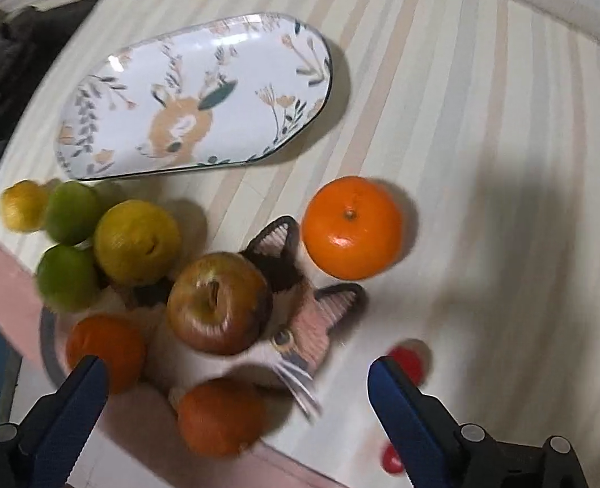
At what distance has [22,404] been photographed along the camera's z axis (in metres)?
1.11

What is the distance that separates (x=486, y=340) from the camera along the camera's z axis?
0.677ft

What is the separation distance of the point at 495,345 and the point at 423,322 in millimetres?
56

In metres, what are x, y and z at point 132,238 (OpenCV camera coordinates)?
(-0.108, -0.005, 0.209)

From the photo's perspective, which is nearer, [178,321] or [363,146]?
[178,321]

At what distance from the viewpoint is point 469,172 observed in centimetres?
23.4

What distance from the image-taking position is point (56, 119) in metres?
0.34

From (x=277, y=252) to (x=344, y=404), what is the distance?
115 millimetres

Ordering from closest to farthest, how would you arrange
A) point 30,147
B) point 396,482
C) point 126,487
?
point 396,482, point 30,147, point 126,487

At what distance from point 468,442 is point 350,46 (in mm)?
304

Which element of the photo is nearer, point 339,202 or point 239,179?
point 339,202

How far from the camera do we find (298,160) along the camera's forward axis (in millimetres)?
260

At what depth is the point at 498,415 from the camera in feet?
0.63

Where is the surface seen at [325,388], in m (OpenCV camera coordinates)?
(0.020, 0.095, 0.219)

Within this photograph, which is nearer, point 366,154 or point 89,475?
point 366,154

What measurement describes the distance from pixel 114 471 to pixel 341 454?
1260mm

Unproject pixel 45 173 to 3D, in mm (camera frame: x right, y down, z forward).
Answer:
(-285, -86, 319)

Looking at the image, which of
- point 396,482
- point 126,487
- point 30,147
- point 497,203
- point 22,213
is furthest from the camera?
point 126,487

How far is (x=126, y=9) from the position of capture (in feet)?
1.20

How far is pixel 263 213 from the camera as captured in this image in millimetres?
255

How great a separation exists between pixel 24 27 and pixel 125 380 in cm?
55.6

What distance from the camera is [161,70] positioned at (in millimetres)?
302

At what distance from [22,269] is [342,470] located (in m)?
0.37
